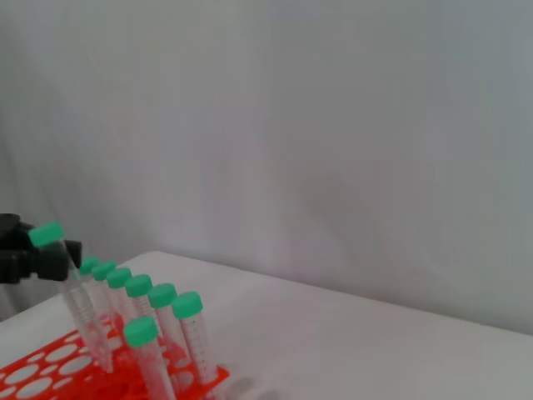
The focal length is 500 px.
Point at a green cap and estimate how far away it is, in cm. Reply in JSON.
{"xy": [187, 306], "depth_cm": 34.8}
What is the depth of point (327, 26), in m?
0.471
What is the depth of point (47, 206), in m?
1.061
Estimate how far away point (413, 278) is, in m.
0.508
